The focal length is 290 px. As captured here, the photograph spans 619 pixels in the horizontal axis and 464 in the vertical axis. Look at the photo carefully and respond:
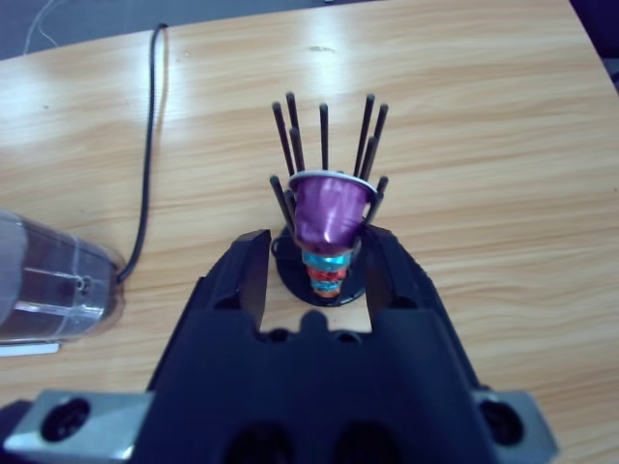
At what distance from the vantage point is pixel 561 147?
0.33 m

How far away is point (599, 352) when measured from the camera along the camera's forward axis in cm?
27.2

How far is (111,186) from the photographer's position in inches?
13.20

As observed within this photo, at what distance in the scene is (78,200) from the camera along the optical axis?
1.088ft

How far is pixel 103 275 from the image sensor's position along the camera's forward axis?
274mm

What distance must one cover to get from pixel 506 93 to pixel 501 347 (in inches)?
11.83

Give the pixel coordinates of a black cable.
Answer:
(148, 145)

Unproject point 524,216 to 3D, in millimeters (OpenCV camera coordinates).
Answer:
(225, -32, 310)

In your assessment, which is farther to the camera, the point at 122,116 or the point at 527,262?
the point at 122,116

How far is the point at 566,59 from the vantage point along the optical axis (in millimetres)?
362

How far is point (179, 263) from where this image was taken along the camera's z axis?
30.9cm

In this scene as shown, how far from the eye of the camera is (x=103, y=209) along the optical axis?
12.91 inches

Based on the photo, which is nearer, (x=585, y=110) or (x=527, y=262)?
(x=527, y=262)

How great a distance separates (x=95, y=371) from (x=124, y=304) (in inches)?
2.74

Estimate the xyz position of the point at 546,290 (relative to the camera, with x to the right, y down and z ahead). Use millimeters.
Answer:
(234, 46, 289)

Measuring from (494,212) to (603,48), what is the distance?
3.027ft

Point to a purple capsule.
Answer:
[329, 212]

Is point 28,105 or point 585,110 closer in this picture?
point 585,110

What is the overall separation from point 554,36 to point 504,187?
251 mm

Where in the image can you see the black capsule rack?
[324,134]
